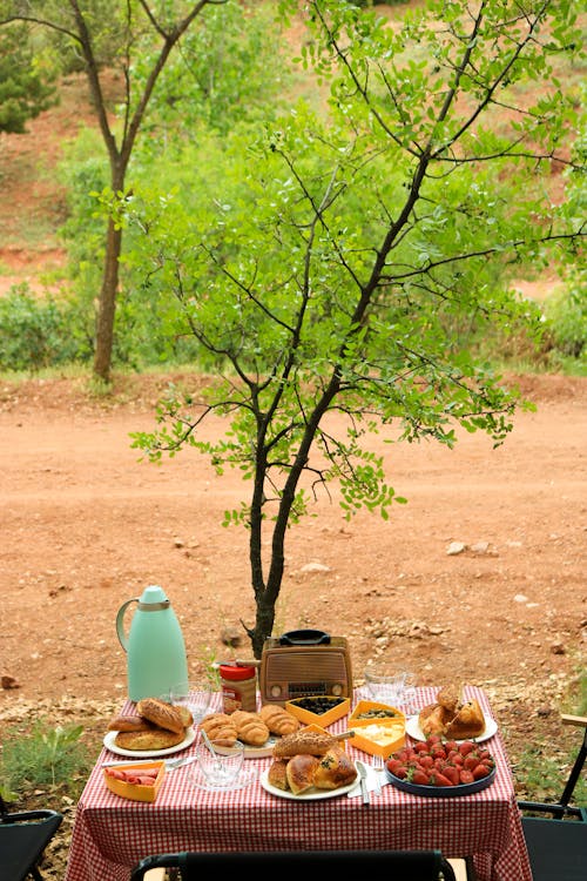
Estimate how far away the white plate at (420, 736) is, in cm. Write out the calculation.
Endpoints: (405, 728), (498, 728)
True span ≈ 24.7 cm
Apparent span = 498 - 405 = 93 px
Focal length ≈ 1080 px
Depth = focal length * true span / apparent span = 1080 * 24.7 / 93 = 286.8 cm
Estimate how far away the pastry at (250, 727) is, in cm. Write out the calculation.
Endpoints: (235, 729), (268, 729)
True span ≈ 8.7 cm
Apparent span = 268 - 235 = 33 px
Depth = focal length * true span / apparent span = 1080 * 8.7 / 33 = 284.7 cm
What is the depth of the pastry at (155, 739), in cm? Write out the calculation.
Endpoints: (114, 741), (186, 735)
True span ≈ 18.7 cm
Apparent span = sqrt((186 - 114)^2 + (741 - 735)^2) = 72 px
Depth = focal length * true span / apparent span = 1080 * 18.7 / 72 = 280.5 cm
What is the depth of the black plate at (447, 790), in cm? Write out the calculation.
Endpoints: (387, 782), (494, 780)
True span ≈ 24.7 cm
Apparent span = sqrt((494 - 387)^2 + (782 - 780)^2) = 107 px
Depth = focal length * true span / apparent span = 1080 * 24.7 / 107 = 249.3 cm
